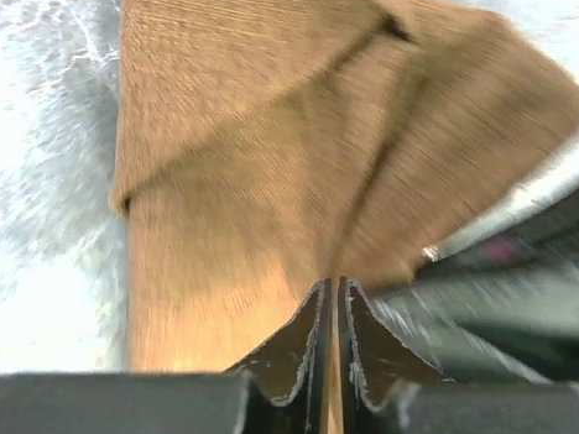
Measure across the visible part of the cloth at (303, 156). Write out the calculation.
Real size ~ 12.7 cm
Edge pixels: (116, 147), (530, 169)
Size in the image = sqrt((530 - 116)**2 + (169 - 147)**2) = 415 px
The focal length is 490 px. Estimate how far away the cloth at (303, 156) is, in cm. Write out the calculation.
Distance = focal length * real size / size in the image = 490 * 12.7 / 415 = 15.0 cm
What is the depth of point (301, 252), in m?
0.18
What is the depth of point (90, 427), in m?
0.03
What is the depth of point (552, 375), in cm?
13.2
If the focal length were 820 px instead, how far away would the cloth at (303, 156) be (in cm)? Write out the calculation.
Distance = focal length * real size / size in the image = 820 * 12.7 / 415 = 25.1 cm
